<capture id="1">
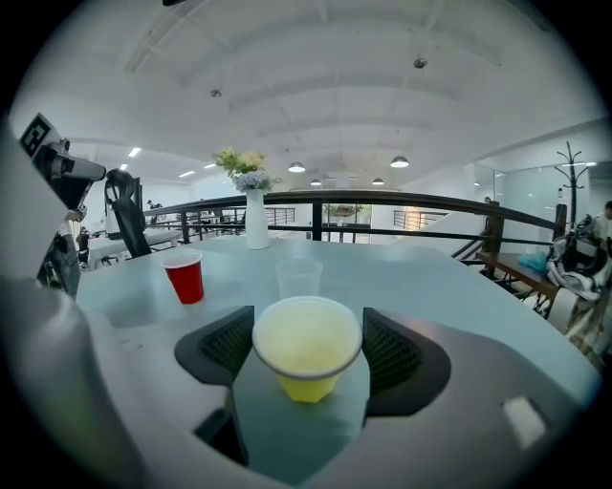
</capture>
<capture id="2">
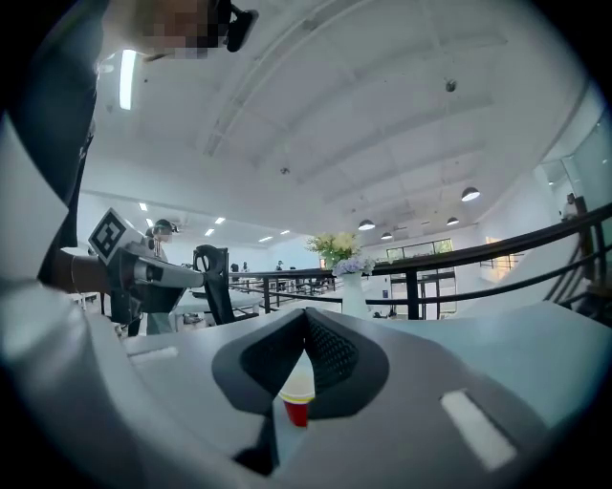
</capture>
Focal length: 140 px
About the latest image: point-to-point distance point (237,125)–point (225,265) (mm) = 2751
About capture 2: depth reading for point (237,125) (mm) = 2100
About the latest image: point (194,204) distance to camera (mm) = 2430
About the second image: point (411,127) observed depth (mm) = 2246
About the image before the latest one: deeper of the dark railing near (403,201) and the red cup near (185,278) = dark railing
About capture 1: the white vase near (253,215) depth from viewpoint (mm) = 553
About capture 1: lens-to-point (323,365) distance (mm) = 62
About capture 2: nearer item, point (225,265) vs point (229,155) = point (225,265)
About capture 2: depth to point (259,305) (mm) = 1439
